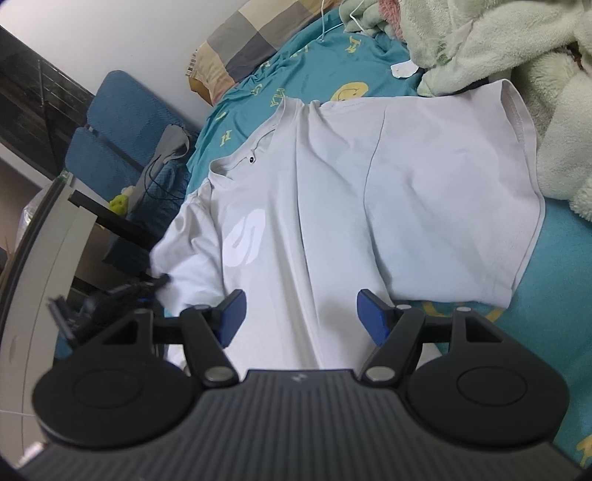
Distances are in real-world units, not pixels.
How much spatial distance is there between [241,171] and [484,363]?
1.505 ft

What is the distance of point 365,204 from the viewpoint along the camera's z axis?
23.9 centimetres

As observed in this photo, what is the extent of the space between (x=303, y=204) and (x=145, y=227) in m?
1.085

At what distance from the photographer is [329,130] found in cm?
33.1

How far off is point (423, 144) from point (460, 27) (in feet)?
0.400

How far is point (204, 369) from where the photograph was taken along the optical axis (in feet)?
0.191

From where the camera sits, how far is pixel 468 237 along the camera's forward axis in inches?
6.98

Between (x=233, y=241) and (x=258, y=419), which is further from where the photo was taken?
(x=233, y=241)

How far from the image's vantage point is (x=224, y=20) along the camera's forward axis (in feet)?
2.890

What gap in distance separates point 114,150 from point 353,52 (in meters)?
1.337

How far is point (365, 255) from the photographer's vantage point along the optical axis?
21.2 centimetres

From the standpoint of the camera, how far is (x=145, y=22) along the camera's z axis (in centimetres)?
80.5

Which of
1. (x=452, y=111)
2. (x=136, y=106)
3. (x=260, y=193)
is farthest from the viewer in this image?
(x=136, y=106)

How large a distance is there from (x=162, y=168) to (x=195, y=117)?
42.3 cm

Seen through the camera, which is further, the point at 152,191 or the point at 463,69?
the point at 152,191

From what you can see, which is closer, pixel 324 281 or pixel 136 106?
pixel 324 281

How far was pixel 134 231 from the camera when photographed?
82.8 centimetres

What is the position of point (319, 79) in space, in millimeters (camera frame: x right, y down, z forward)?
(34, -282, 461)

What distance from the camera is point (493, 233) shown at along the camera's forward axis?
16.6 cm

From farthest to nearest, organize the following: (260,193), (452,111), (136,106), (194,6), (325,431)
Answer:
(136,106), (194,6), (260,193), (452,111), (325,431)

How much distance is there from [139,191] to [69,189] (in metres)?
0.400

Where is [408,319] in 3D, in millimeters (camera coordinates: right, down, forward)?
(36, 30, 85)

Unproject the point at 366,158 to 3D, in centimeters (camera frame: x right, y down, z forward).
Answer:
(6.6, -7.3, 27.1)
